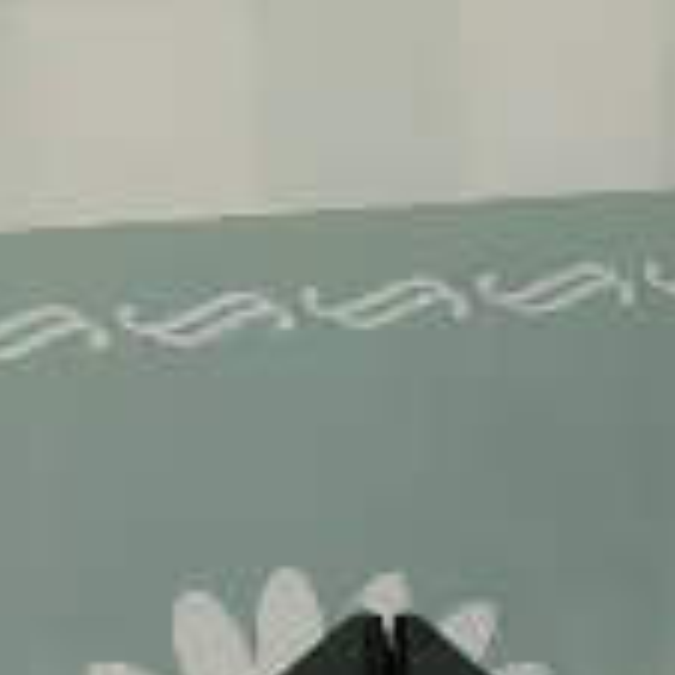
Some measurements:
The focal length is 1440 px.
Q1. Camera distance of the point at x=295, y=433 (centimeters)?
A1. 28.4 centimeters

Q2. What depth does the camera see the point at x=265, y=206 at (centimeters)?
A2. 27.4 centimeters

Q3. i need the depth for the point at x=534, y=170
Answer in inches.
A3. 11.1 inches

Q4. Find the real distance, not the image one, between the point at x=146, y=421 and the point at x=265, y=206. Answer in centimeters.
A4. 4.7 centimeters

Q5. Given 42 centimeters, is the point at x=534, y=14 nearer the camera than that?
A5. Yes

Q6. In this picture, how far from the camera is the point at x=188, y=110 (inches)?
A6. 10.5 inches

